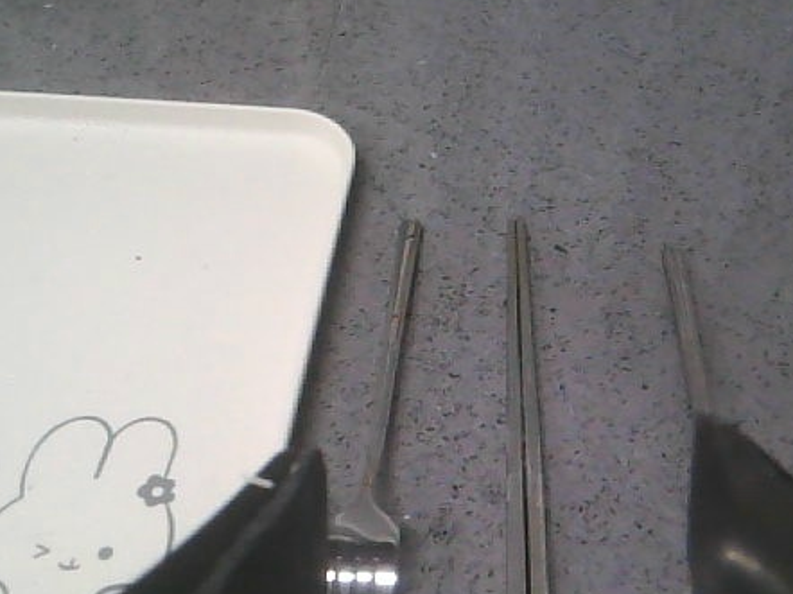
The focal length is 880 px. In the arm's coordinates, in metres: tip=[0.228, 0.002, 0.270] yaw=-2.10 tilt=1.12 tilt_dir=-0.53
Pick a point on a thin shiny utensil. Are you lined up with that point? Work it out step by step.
Thin shiny utensil: pixel (528, 569)
Spot straight below the gripper: below the picture
Error right in the picture ≈ 0.002 m
Error up in the picture ≈ 0.066 m
Picture right, in the arm's axes = (cos(yaw), sin(yaw)) = (cos(-2.10), sin(-2.10)) = (-0.505, -0.863)
Picture up, in the arm's axes = (-sin(yaw), cos(yaw)) = (0.863, -0.505)
Move = error right * picture right + error up * picture up = 0.002 * (-0.505, -0.863) + 0.066 * (0.863, -0.505) = (0.056, -0.035) m
Target = tip + move = (0.228, 0.002) + (0.056, -0.035) = (0.284, -0.033) m
Distance to move = sqrt(0.056^2 + (-0.035)^2) = 0.066 m
Lined up (within 0.02 m)? 0.066 >= 0.02, so no
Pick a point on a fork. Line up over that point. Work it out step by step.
Fork: pixel (361, 533)
Spot straight below the gripper: below the picture
Error right in the picture ≈ -0.052 m
Error up in the picture ≈ 0.076 m
Picture right, in the arm's axes = (cos(yaw), sin(yaw)) = (cos(-2.10), sin(-2.10)) = (-0.505, -0.863)
Picture up, in the arm's axes = (-sin(yaw), cos(yaw)) = (0.863, -0.505)
Move = error right * picture right + error up * picture up = -0.052 * (-0.505, -0.863) + 0.076 * (0.863, -0.505) = (0.092, 0.006) m
Target = tip + move = (0.228, 0.002) + (0.092, 0.006) = (0.320, 0.008) m
Distance to move = sqrt(0.092^2 + 0.006^2) = 0.092 m
Lined up to begin with (within 0.02 m)? 0.092 >= 0.02, so no
